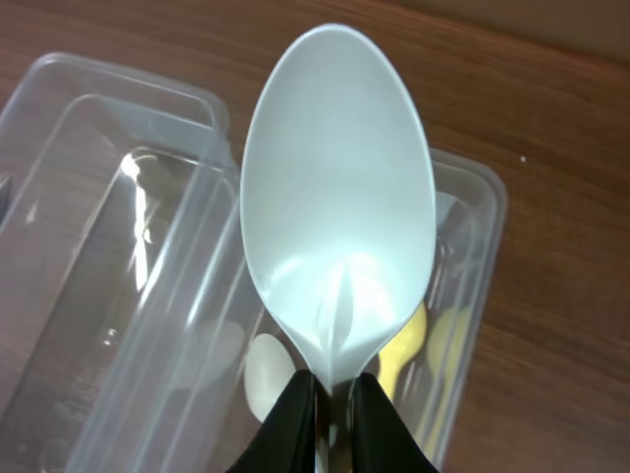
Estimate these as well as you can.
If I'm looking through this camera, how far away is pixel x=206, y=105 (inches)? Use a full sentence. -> Seen from the camera, pixel x=206, y=105 lies at a depth of 9.4 inches.
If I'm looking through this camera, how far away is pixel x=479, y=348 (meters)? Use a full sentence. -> From the viewpoint of this photo, pixel x=479, y=348 is 0.286 meters away.
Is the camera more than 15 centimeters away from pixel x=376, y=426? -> No.
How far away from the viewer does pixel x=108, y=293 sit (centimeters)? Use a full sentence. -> Relative to the camera, pixel x=108, y=293 sits at a depth of 32.3 centimeters.
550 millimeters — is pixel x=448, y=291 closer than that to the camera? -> Yes.
